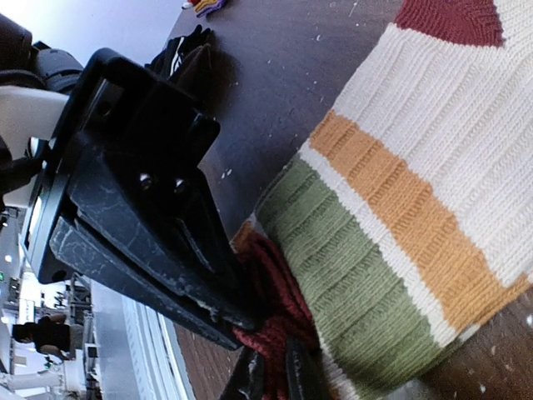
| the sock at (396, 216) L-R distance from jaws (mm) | right by 34 |
